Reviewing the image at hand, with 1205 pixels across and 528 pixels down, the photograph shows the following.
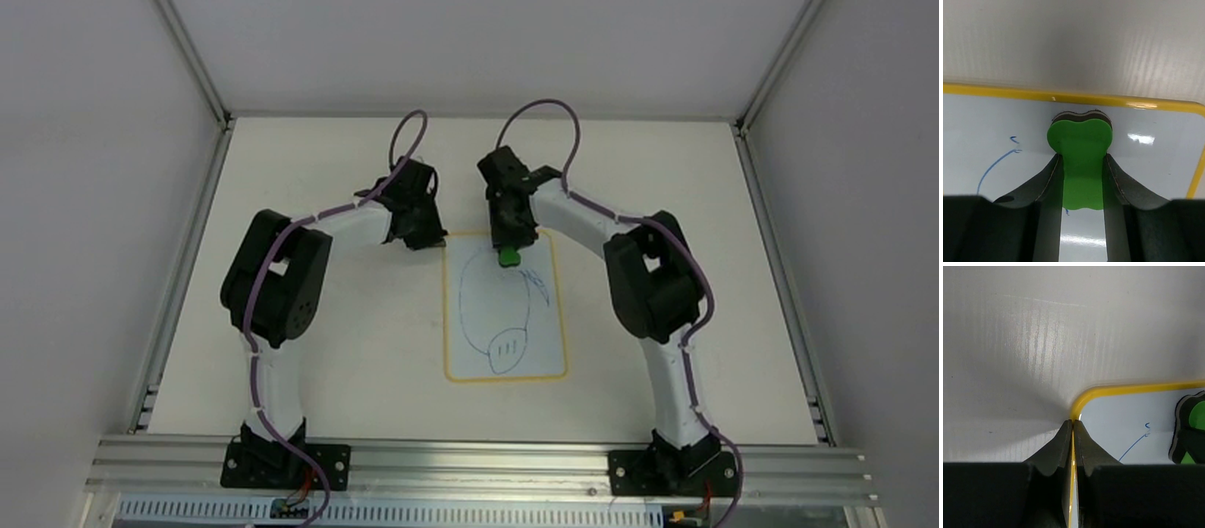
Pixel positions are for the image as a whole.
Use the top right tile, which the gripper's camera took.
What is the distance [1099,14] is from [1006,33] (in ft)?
0.182

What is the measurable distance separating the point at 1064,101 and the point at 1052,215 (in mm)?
76

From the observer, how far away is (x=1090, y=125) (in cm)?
12.8

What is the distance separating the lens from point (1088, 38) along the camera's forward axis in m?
0.126

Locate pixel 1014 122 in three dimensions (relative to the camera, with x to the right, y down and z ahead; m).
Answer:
(-0.041, -0.006, 0.152)

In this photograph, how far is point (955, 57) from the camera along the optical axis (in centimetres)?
13.6

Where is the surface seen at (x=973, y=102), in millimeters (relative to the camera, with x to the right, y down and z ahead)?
(-68, -19, 148)

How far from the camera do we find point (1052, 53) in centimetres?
13.1

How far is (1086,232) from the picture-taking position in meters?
0.193

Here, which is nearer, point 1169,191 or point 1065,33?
point 1065,33

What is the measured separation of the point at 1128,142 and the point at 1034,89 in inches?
2.95

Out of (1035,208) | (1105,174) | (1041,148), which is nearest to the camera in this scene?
(1035,208)

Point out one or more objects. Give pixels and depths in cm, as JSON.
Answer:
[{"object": "green eraser", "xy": [1080, 158], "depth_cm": 13.8}]

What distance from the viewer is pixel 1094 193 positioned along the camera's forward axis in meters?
0.148

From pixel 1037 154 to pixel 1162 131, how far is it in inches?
3.65

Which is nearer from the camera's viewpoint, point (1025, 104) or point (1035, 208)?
point (1035, 208)

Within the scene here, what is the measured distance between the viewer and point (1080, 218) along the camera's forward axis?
18.6 centimetres

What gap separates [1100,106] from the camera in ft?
0.466
